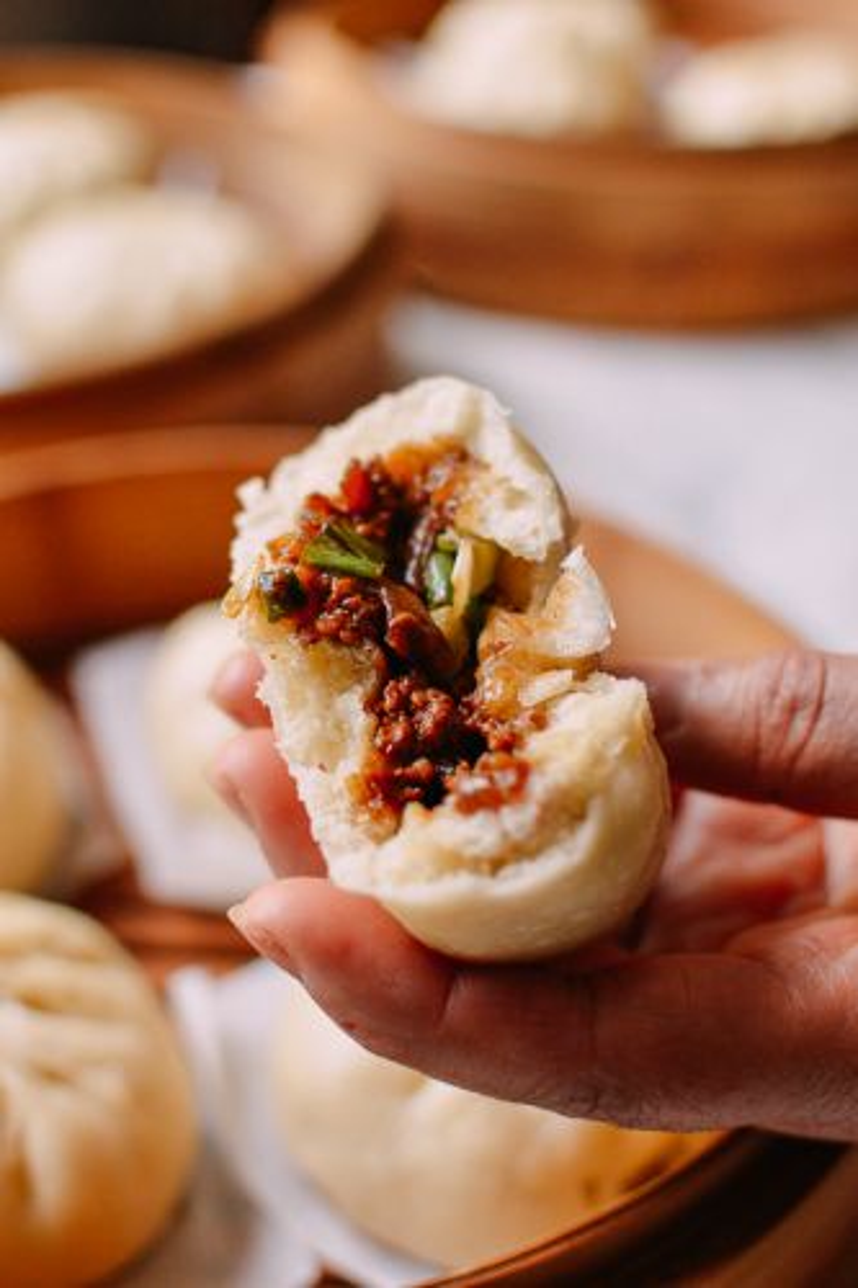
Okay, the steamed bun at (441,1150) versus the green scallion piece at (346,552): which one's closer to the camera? Should be the green scallion piece.
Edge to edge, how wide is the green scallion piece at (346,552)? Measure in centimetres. Around 0.7 centimetres across.
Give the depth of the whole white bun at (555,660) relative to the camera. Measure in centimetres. 32.6 centimetres.
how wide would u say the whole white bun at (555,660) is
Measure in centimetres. Best guess: 4.8 centimetres.
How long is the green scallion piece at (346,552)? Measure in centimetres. It's 1.1 centimetres long.
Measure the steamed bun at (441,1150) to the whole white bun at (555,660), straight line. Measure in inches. Roughly 4.1 inches.
